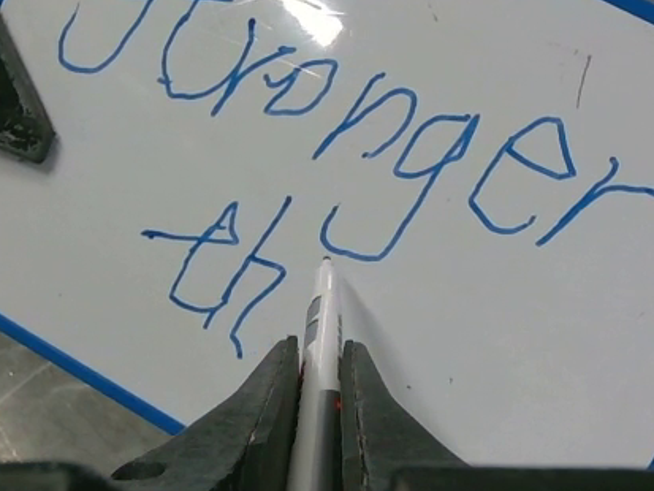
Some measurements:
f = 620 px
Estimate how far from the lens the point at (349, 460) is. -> It's roughly 83 mm from the lens.
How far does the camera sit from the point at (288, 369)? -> Roughly 129 mm.
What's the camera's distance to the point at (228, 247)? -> 226 mm or so.
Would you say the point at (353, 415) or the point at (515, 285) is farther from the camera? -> I'd go with the point at (515, 285).
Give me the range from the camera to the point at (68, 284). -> Somewhere near 234 mm.
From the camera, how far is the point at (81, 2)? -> I'd estimate 238 mm.
